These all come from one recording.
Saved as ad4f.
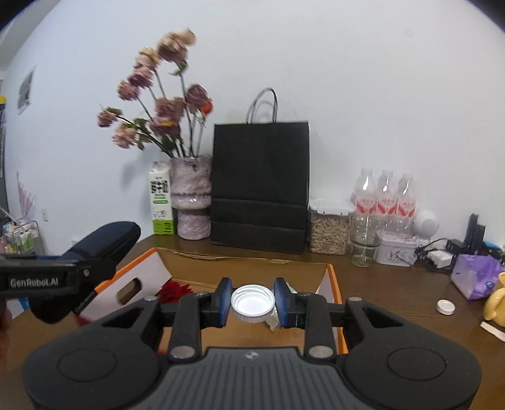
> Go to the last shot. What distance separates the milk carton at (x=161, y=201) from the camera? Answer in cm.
69.3 centimetres
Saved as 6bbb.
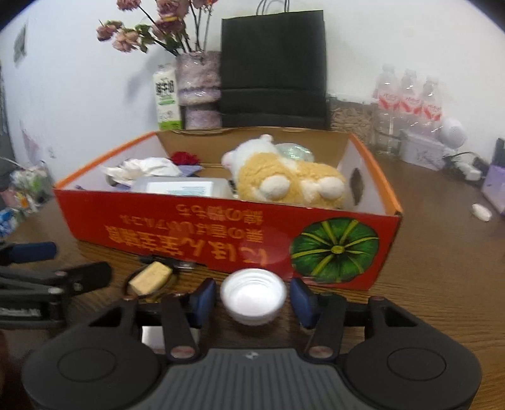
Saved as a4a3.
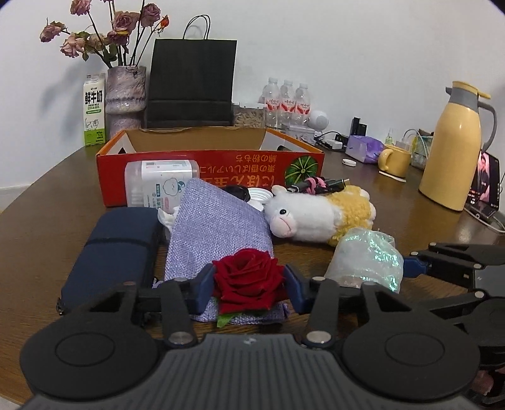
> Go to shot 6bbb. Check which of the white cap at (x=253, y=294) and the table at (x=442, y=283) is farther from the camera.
the table
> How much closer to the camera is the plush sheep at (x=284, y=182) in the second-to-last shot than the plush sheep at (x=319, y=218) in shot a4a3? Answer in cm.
4.5 centimetres
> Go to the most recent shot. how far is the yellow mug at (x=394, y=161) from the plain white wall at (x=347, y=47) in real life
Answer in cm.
56.9 centimetres
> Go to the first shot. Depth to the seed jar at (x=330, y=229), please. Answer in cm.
56.3 centimetres
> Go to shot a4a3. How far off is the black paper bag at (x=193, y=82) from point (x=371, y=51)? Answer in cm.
81.1 centimetres
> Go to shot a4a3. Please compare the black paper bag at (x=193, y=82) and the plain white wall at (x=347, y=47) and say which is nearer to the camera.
the black paper bag
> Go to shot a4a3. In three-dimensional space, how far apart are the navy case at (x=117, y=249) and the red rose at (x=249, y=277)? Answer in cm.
10.9 centimetres
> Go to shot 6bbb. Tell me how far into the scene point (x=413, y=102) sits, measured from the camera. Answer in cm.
41.5 centimetres
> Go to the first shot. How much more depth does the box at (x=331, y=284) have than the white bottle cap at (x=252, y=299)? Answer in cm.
20.0 centimetres
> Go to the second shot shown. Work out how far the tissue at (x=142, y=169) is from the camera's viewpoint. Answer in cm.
25.9 centimetres
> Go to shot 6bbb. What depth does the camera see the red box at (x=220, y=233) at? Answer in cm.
16.1 centimetres
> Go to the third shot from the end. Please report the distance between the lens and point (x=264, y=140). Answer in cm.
54.8 centimetres
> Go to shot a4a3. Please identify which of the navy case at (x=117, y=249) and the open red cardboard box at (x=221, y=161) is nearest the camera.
the navy case
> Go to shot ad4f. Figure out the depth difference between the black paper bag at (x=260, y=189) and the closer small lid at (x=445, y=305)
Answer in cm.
26.9 centimetres
